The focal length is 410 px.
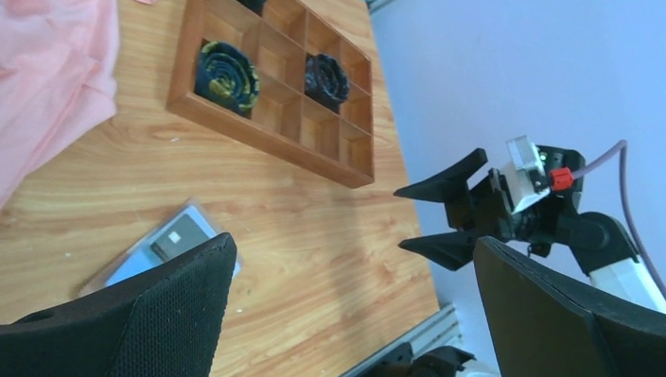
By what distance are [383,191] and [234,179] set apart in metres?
0.34

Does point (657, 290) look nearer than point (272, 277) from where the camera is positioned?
Yes

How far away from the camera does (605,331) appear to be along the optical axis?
0.221ft

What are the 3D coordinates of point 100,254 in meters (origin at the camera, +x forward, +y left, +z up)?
(0.402, 0.222, -0.064)

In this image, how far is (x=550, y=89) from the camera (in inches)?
29.14

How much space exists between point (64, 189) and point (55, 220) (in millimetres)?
31

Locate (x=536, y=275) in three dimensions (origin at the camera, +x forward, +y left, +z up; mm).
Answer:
(98, -50, -22)

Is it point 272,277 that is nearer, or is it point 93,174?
point 93,174

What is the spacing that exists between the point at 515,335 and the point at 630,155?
731mm

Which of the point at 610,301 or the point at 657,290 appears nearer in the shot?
the point at 610,301

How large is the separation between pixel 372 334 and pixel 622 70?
619mm

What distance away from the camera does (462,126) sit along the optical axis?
2.807 ft

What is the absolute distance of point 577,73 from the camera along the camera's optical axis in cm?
70.9

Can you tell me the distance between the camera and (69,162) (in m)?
0.40

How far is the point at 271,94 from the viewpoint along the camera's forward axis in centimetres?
60.5

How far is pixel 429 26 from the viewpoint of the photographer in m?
0.89

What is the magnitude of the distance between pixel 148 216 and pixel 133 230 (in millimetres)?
20

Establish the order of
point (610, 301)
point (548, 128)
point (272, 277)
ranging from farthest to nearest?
1. point (548, 128)
2. point (272, 277)
3. point (610, 301)

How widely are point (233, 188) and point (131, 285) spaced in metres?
0.45

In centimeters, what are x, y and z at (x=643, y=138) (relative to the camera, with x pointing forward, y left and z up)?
(65.1, -52.3, 8.4)

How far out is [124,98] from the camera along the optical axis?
1.500 feet

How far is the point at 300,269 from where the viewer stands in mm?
588

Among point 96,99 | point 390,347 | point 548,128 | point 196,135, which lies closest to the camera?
point 96,99
